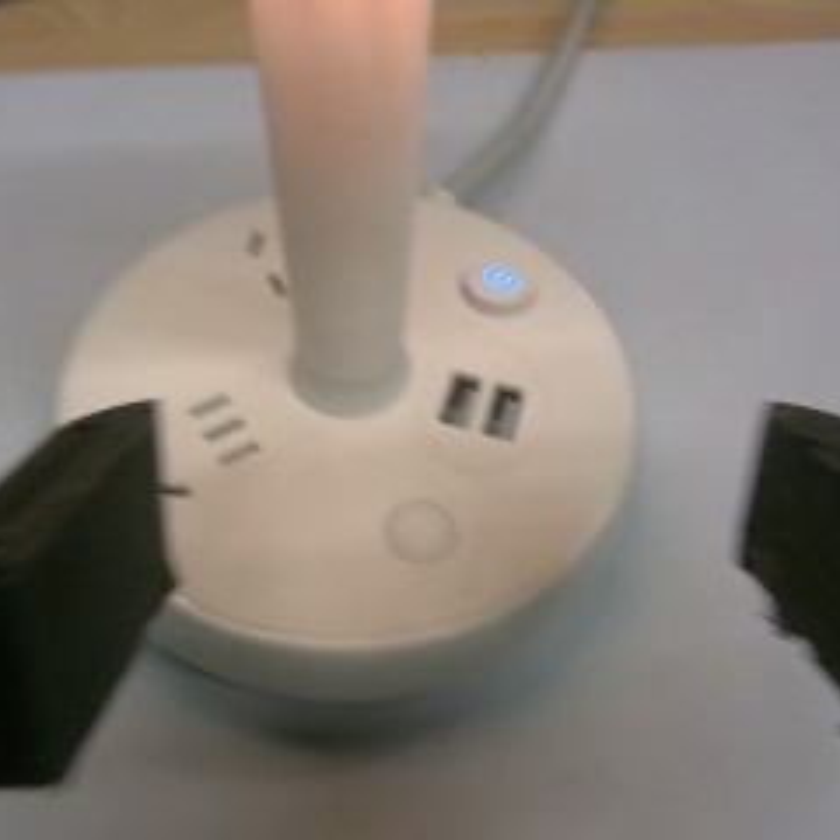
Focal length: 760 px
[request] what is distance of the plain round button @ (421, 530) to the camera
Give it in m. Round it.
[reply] 0.14 meters
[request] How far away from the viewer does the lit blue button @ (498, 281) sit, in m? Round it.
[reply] 0.17 meters
